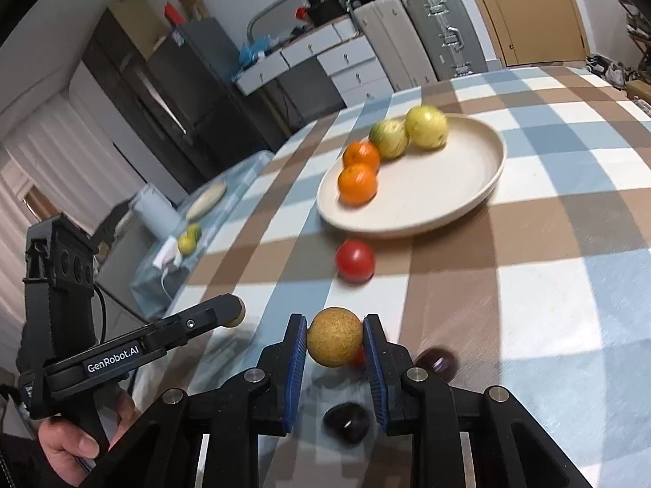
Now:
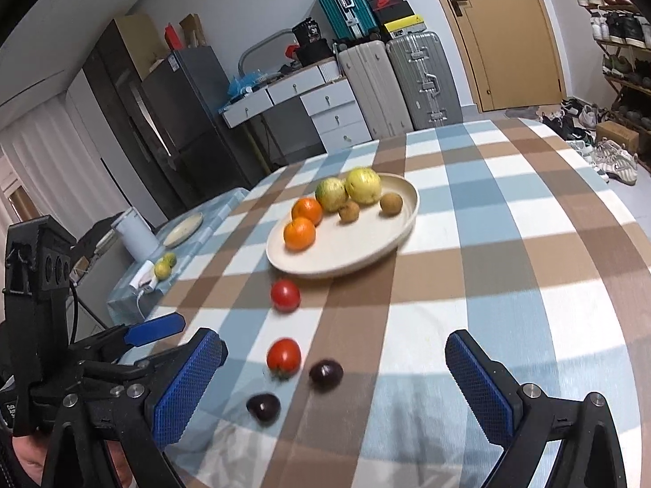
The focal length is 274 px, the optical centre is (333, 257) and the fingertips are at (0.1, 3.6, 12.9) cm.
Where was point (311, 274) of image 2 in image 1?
[385, 231]
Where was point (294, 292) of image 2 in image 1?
[367, 256]
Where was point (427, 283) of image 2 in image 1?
[536, 239]
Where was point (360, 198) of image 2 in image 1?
[425, 141]
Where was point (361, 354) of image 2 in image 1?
[473, 333]
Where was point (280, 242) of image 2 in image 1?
[333, 195]
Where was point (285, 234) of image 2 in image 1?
[340, 185]
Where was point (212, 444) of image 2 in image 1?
[272, 469]
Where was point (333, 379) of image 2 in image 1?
[447, 374]
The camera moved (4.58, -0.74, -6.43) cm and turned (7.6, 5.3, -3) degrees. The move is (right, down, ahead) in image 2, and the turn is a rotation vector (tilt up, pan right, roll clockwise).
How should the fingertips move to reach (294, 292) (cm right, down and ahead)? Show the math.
In image 1: (367, 256)
Lens distortion: small
Corrected for the turn = (367, 256) rotated by (-7.6, -5.3, 3) degrees = (341, 294)
Disparity in x = 341 − 294 = 47 px
Pixels from centre = 341 − 333 = 8 px
Depth = (focal length × move right − pixels from centre × move ahead) ÷ disparity = (274 × 4.58 − 8 × (-6.43)) ÷ 47 = (1254.92 − (-51.44)) ÷ 47 = 1306.36 ÷ 47 = 27.8 cm
Right of the camera = (x − centre x) × depth ÷ focal length = (294 − 333) × 27.8 ÷ 274 = -4.0 cm
Down from the camera = (y − centre y) × depth ÷ focal length = (292 − 257) × 27.8 ÷ 274 = 3.6 cm
From the fingertips = (right, down, depth) − fingertips = (-4.0, 3.6, 27.8) − (0.1, 3.6, 12.9) = (-4.1, 0.0, 14.9) cm
If I closed now, would that point be between the fingertips? no
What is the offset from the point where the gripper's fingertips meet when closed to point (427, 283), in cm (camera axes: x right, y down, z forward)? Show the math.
In image 1: (536, 239)
Lens distortion: too large to triangulate
Depth ≈ 23.3 cm
Right of the camera ≈ 8.4 cm
Down from the camera ≈ 2.3 cm
From the fingertips = (right, down, depth) − fingertips = (8.4, 2.3, 23.3) − (0.1, 3.6, 12.9) = (8.3, -1.3, 10.4) cm
If I closed now, would that point be between the fingertips? no
